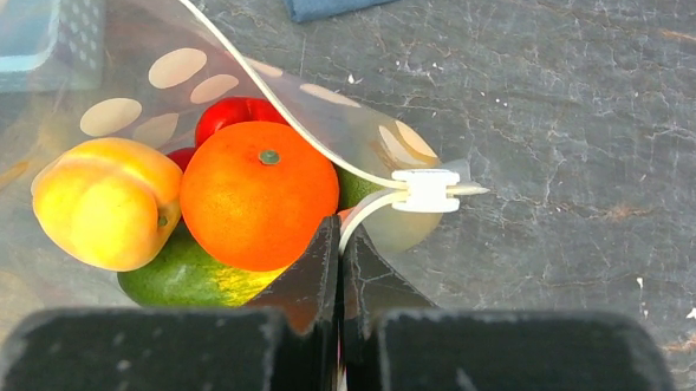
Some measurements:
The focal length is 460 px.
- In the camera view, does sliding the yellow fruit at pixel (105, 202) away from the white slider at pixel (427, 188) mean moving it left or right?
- Left.
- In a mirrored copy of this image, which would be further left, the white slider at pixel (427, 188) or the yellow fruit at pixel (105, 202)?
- The white slider.
